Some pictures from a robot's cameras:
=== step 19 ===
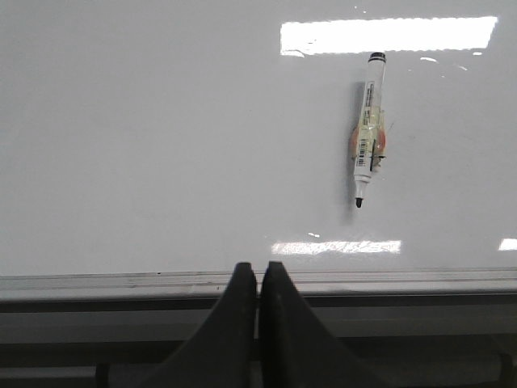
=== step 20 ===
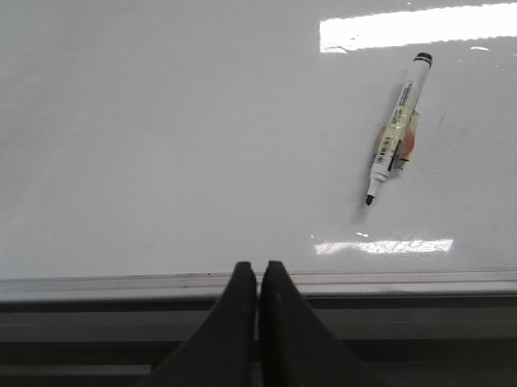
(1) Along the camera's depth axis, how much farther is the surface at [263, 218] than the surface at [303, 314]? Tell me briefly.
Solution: by 25.2 cm
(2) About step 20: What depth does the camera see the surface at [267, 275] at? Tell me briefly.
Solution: It's roughly 10.3 cm from the lens.
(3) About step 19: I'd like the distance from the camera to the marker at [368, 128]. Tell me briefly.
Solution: The marker at [368, 128] sits about 33.6 cm away.
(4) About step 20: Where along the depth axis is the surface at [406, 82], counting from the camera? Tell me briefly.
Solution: About 33.8 cm.
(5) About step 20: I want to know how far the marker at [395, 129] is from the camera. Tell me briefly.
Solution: The camera is 32.7 cm from the marker at [395, 129].
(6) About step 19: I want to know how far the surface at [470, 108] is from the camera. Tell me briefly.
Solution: Close to 37.2 cm.
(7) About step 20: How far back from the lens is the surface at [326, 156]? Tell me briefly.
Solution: About 34.6 cm.
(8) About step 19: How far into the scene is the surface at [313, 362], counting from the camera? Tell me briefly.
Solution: Roughly 6.8 cm.
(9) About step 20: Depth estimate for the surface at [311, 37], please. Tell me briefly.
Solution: The camera is 37.7 cm from the surface at [311, 37].
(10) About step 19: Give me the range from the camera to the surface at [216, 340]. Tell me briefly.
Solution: The depth is 7.4 cm.
